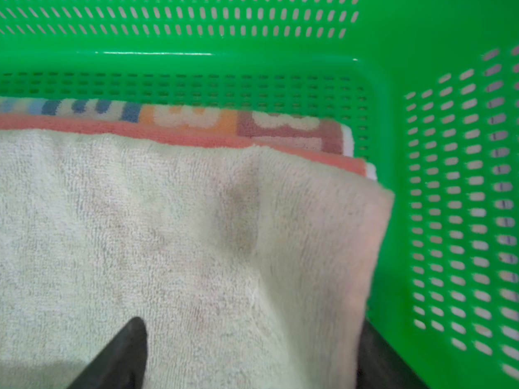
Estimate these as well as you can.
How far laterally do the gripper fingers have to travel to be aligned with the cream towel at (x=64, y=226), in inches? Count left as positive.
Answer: +3.4
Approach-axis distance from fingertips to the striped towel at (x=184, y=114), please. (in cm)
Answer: 10.9
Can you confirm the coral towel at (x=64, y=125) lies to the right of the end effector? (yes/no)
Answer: No
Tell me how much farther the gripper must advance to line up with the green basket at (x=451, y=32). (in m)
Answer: 0.096
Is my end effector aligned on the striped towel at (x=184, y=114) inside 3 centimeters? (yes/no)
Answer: No
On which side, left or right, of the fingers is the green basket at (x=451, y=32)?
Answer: right
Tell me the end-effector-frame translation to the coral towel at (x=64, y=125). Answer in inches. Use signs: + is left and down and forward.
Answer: +3.9, -1.6, +3.6
